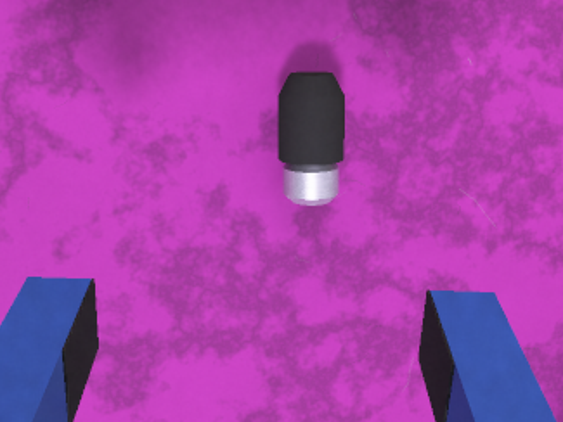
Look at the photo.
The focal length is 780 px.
1. For this image, determine the depth of the spot at pixel (182, 211).
A: 25.8 cm
B: 37.7 cm
C: 17.7 cm
D: 55.1 cm
A
2. For this image, determine the depth of the plug @ (310, 135).
A: 23.9 cm
B: 68.2 cm
C: 14.1 cm
D: 40.3 cm
A
3. For this image, determine the depth of the spot at pixel (494, 30).
A: 13.8 cm
B: 26.4 cm
B
4. For this image, determine the depth of the spot at pixel (80, 204).
A: 25.1 cm
B: 51.1 cm
A
5. For this image, determine the depth of the spot at pixel (534, 313).
A: 29.6 cm
B: 62.4 cm
A
6. For this image, determine the depth of the spot at pixel (155, 249).
A: 37.0 cm
B: 18.3 cm
C: 26.0 cm
C
7. I need to know if the spot at pixel (472, 177) is closer than 60 cm to the camera.
A: Yes
B: No
A
8. How far is the spot at pixel (155, 249) to the plug @ (310, 135)?
A: 6.6 cm
B: 23.0 cm
C: 12.3 cm
A
